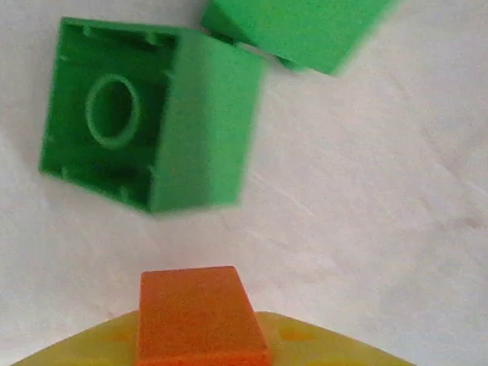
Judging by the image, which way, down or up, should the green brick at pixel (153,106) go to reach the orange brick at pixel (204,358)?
Down
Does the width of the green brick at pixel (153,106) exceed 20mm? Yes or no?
Yes
